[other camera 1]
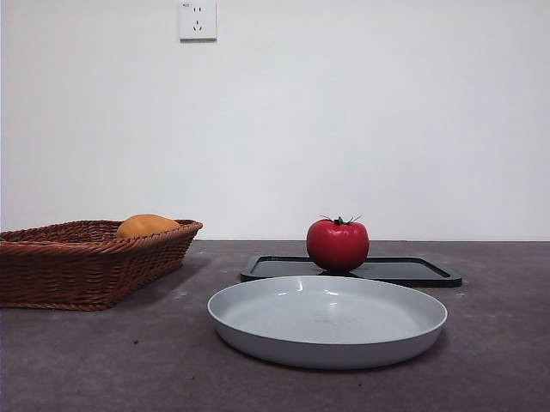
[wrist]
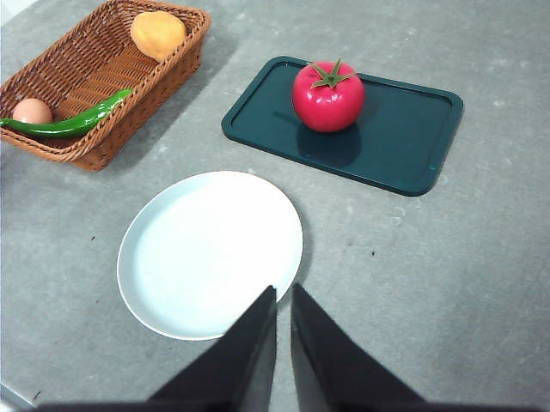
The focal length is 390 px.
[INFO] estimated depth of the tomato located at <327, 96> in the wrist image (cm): 42.3
